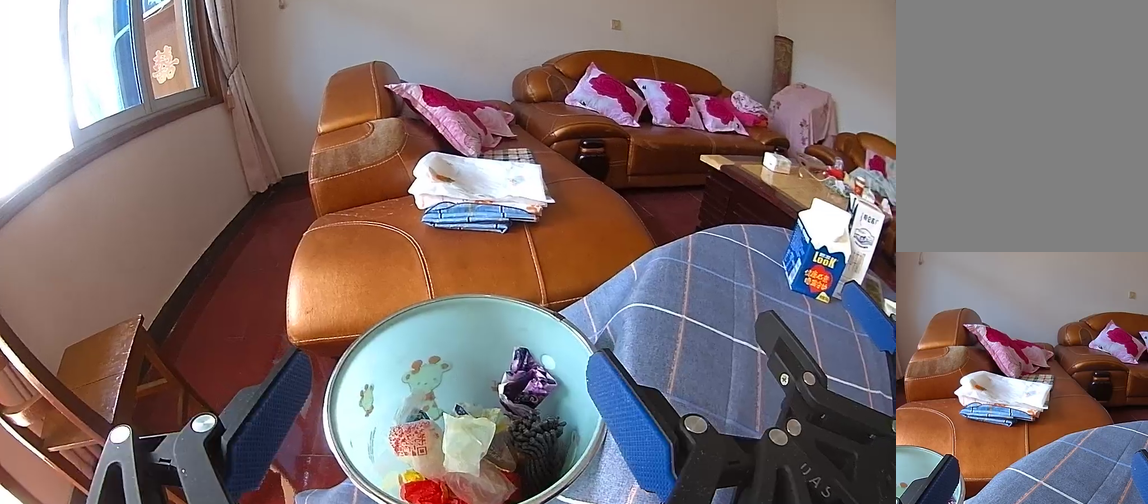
[request] For pixel (x=1100, y=458) and pixel (x=949, y=393), which is farther from the camera?
[reply] Pixel (x=949, y=393).
[request] distance camera pixel (x=981, y=347)
[reply] 1.48 m.
[request] Does the camera see pixel (x=1080, y=355) from a shorter distance than pixel (x=902, y=490)? Answer yes or no.
[reply] No.
